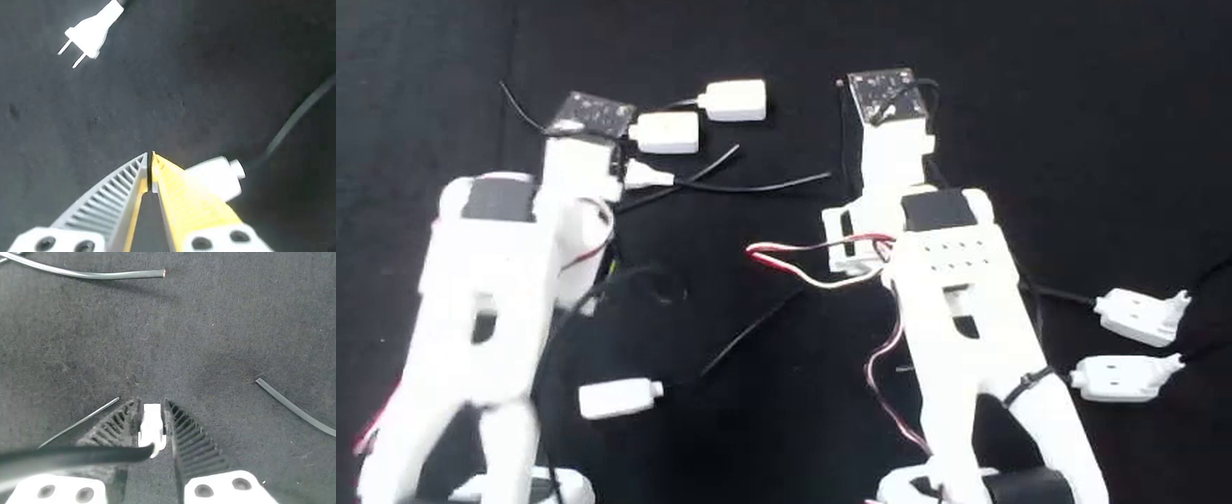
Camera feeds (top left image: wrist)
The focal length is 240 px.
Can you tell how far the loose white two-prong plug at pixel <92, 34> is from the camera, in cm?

approximately 16.5 cm

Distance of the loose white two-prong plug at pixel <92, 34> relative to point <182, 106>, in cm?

approximately 8.4 cm

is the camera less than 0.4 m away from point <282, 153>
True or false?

true

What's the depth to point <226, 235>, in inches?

approximately 2.9 in

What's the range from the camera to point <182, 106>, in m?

approximately 0.192 m

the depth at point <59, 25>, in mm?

approximately 173 mm

